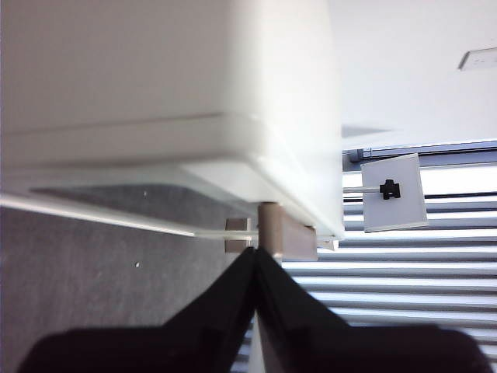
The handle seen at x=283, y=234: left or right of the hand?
right
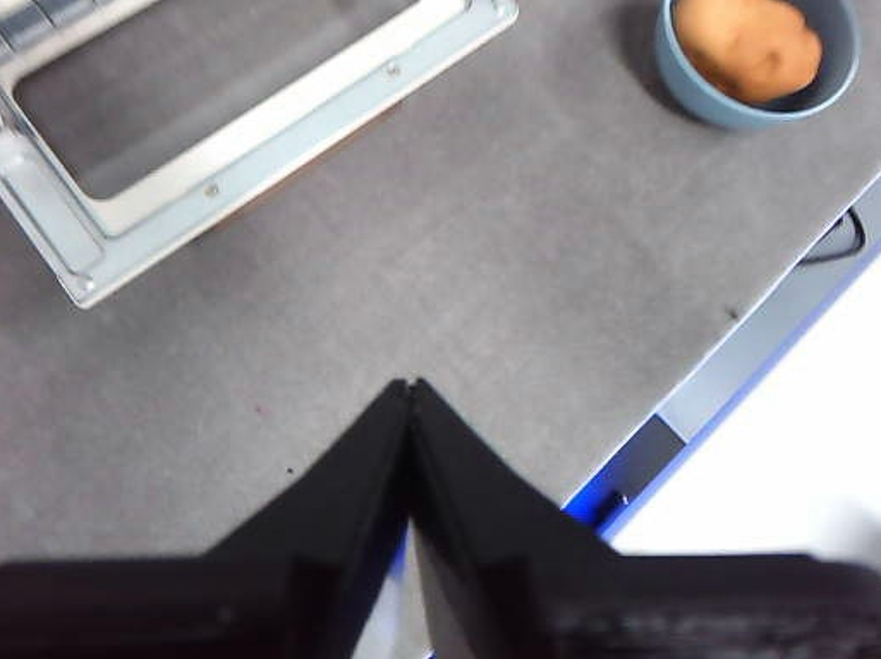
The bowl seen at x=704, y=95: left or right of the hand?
right
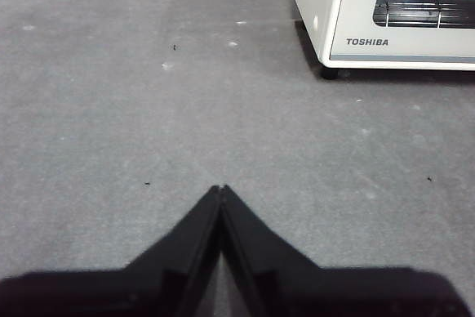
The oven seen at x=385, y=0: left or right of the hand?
right
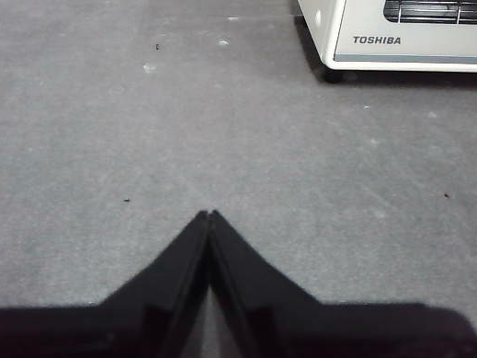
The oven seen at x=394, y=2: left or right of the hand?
right
